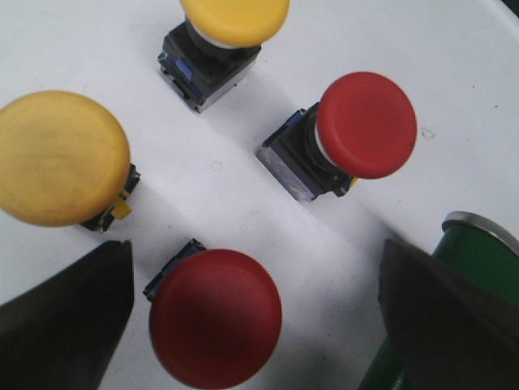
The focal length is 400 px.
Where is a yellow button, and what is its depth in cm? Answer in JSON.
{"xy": [66, 150], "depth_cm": 10.9}
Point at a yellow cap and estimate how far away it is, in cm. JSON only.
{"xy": [244, 23], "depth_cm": 13.0}
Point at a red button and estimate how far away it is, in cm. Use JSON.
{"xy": [366, 121], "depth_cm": 13.7}
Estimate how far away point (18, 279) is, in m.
0.17
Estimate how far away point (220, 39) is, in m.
0.13
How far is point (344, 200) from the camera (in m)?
0.21
